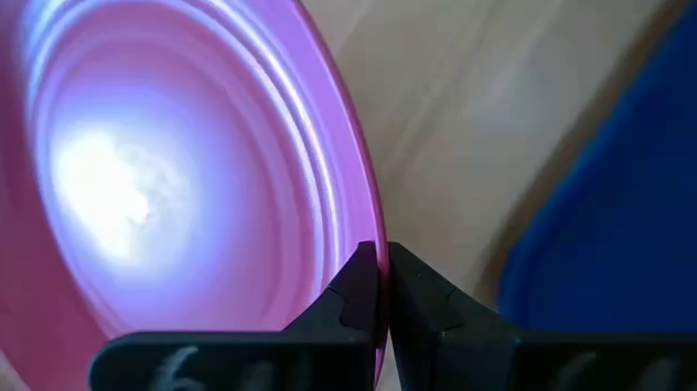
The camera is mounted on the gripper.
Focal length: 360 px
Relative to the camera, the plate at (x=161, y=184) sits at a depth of 6 in.
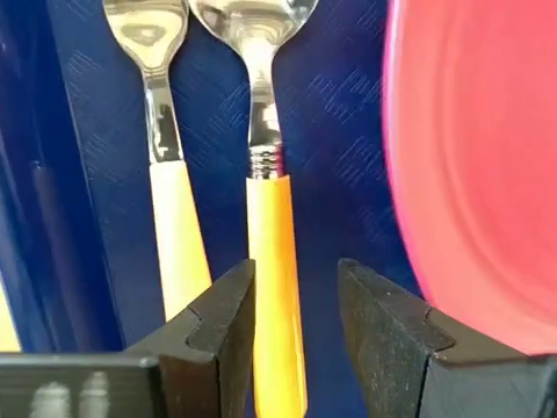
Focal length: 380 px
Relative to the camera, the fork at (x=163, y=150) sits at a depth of 4 in.
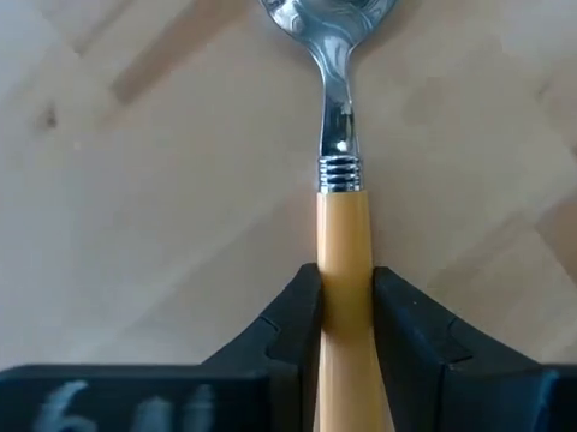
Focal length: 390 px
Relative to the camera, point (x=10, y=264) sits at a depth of 4 in.
